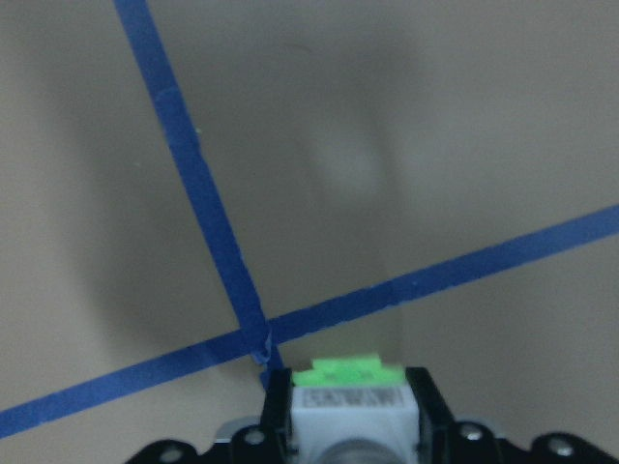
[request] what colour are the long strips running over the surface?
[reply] they're dark blue.
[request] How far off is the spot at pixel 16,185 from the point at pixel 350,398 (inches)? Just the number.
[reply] 5.2
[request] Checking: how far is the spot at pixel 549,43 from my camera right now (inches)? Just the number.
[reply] 5.7
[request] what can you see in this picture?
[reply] crossing strips of tape on a plain flat surface, plus part of the gripper with a white and green piece at the bottom edge.
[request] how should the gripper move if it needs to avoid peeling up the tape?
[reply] keep it lifted clear of the surface and don't drag the fingers across the strips.
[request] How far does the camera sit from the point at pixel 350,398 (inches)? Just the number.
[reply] 5.2
